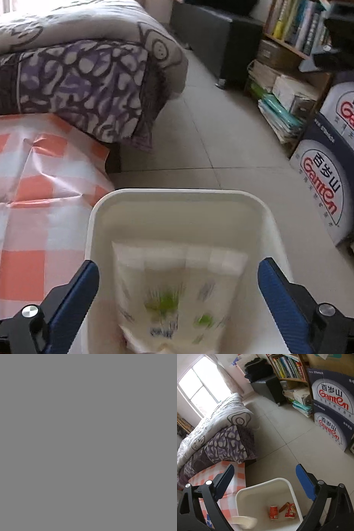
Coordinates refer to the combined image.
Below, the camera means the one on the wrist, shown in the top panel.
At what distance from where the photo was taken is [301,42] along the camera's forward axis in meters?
0.73

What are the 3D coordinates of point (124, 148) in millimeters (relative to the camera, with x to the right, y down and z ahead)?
(-166, -92, 729)

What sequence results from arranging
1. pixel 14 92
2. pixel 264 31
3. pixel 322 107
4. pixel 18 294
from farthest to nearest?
pixel 264 31, pixel 322 107, pixel 14 92, pixel 18 294

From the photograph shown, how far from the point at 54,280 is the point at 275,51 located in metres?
1.07

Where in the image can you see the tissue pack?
(179,299)

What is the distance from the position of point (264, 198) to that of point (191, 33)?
51.49 inches

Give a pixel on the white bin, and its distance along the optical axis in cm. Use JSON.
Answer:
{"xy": [183, 197], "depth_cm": 29.0}

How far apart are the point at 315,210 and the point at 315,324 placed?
729 mm

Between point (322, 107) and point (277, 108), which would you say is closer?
point (322, 107)

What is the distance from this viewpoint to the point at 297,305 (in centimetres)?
6.8

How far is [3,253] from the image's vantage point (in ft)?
0.64

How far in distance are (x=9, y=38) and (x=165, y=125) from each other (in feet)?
1.99

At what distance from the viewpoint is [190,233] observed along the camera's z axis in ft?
1.02

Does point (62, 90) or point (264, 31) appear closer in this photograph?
point (62, 90)

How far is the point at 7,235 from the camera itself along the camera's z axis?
21.0cm

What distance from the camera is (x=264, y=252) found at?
278 millimetres

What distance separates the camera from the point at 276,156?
82.5 cm

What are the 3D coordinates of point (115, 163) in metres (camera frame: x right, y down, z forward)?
(-0.172, -0.038, 0.642)

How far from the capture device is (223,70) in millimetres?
1062
